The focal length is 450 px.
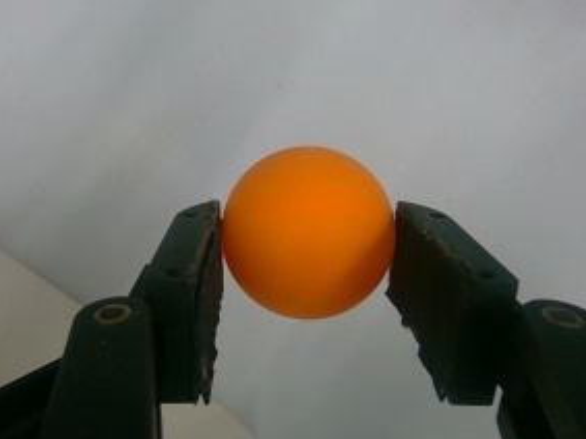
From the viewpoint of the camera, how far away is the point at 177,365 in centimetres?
7.1

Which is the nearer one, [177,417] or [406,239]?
[406,239]

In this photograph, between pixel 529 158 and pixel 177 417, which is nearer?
pixel 177 417

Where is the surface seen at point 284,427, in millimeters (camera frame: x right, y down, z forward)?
(-6, 128, 279)

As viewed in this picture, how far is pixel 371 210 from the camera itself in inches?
3.41

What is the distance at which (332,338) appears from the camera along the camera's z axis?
0.281 metres

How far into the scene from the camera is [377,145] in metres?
0.283

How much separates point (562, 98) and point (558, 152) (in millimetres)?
34

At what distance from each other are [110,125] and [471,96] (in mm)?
228

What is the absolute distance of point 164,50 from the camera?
0.277 metres

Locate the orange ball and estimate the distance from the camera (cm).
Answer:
(307, 232), 8.1 cm

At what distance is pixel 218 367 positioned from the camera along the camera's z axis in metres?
0.276

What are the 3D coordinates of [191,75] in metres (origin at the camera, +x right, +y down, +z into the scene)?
(-0.064, -0.091, 0.278)

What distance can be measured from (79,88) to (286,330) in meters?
0.200

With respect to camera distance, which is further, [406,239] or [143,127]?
[143,127]

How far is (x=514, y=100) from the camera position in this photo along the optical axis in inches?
11.38

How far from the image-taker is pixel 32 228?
0.271m

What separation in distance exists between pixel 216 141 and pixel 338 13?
0.371ft
